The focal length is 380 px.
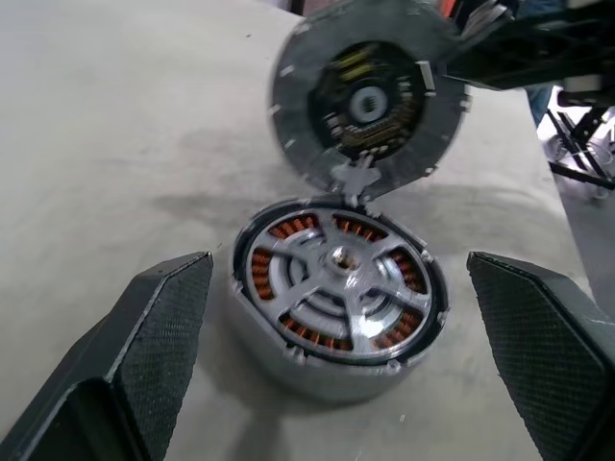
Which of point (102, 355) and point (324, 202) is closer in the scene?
point (102, 355)

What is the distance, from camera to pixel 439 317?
144mm

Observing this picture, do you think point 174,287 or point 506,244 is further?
point 506,244

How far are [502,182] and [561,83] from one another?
152 mm

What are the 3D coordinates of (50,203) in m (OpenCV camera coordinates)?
(-0.129, -0.016, 0.185)

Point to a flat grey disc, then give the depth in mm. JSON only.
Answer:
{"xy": [368, 105], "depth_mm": 173}

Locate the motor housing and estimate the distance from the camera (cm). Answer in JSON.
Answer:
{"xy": [338, 303], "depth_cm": 14.3}

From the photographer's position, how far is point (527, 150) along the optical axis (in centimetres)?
36.0

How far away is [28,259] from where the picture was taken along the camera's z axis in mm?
159

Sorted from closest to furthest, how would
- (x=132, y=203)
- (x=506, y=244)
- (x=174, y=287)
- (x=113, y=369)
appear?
(x=113, y=369) < (x=174, y=287) < (x=132, y=203) < (x=506, y=244)

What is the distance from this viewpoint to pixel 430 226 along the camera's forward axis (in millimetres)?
236

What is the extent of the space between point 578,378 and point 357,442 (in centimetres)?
9.0

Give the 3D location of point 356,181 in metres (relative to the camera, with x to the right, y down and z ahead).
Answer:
(0.024, -0.026, 0.187)

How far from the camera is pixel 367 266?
0.157 metres

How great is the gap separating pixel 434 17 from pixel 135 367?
0.165 m

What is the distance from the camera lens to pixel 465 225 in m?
0.245

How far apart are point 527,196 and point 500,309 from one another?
0.811 ft

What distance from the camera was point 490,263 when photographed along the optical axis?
0.307 ft

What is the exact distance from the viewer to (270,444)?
12.5cm
